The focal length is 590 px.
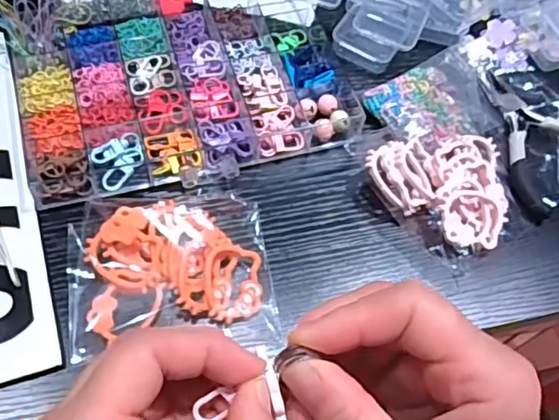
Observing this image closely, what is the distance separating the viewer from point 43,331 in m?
0.303

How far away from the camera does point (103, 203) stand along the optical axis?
1.077 ft

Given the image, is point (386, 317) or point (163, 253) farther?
point (163, 253)

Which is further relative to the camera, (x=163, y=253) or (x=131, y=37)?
(x=131, y=37)

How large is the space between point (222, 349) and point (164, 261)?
11.4cm

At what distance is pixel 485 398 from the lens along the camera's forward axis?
21.1 cm

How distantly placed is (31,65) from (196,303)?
0.202m

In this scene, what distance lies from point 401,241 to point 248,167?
103 millimetres

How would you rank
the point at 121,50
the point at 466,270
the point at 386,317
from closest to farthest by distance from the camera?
1. the point at 386,317
2. the point at 466,270
3. the point at 121,50

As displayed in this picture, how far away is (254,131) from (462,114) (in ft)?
0.460

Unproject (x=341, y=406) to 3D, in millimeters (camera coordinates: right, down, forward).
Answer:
(22, 72, 216)

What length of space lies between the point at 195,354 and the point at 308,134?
0.672 ft

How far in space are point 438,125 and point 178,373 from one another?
25.5 cm

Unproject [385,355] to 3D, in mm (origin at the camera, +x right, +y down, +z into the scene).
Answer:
(44, 60, 248)

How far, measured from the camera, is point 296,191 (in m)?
0.368

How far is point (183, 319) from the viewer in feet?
1.058

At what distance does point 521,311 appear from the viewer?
34.9 cm

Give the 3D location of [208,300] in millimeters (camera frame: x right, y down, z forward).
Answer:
(-38, 49, 314)

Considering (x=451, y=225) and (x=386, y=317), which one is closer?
(x=386, y=317)

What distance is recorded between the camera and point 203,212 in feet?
1.092

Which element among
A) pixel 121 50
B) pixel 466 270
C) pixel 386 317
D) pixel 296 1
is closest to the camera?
pixel 386 317

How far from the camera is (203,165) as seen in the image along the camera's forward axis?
0.356 meters

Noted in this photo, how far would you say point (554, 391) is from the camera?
42.99 inches
